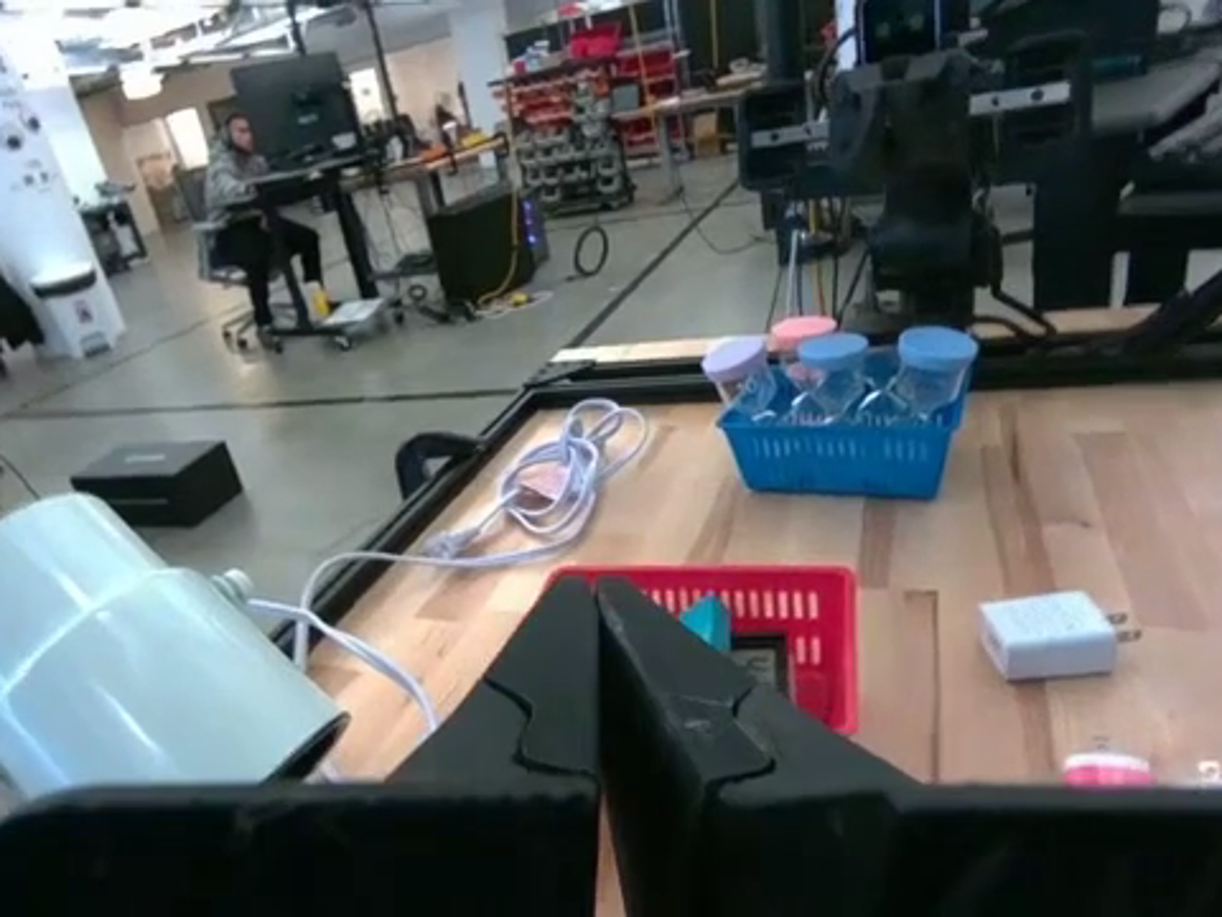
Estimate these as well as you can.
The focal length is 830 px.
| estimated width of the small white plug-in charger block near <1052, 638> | 3.8 centimetres. |
